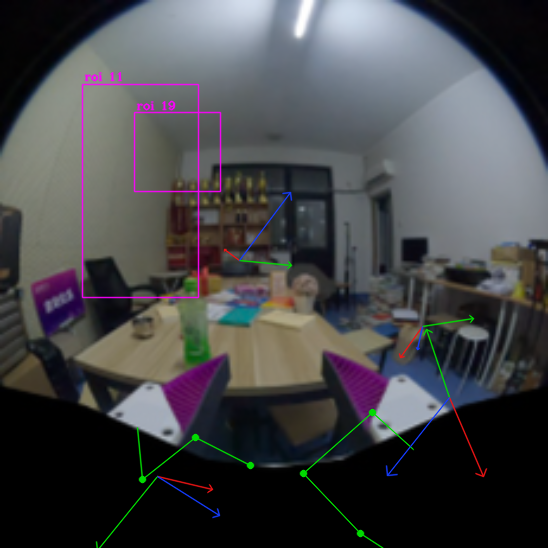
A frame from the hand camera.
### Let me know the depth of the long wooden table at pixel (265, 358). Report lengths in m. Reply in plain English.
The long wooden table at pixel (265, 358) appears at a camera distance of 0.52 m.

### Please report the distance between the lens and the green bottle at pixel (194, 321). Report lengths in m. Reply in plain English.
The camera's distance to the green bottle at pixel (194, 321) comes out to 0.44 m.

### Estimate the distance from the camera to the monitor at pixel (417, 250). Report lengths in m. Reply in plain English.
The range from the camera to the monitor at pixel (417, 250) is 2.35 m.

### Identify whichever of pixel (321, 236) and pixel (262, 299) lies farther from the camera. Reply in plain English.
When pixel (321, 236) and pixel (262, 299) are compared by camera distance, the farther is pixel (321, 236).

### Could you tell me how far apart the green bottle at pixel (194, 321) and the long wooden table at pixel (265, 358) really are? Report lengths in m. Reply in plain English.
Measured point to point, the green bottle at pixel (194, 321) and the long wooden table at pixel (265, 358) are 0.21 m apart.

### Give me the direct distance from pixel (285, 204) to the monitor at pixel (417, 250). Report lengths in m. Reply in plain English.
The distance from pixel (285, 204) to the monitor at pixel (417, 250) is 2.42 m.

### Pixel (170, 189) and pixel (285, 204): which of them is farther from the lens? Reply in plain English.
Comparing pixel (170, 189) with pixel (285, 204), the object at greater depth is pixel (285, 204).

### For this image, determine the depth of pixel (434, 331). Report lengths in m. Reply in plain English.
Relative to the camera, pixel (434, 331) sits at a depth of 1.87 m.

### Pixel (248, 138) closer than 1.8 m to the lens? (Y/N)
N

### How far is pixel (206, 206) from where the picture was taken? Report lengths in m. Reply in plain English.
Seen from the camera, pixel (206, 206) lies at a depth of 3.46 m.

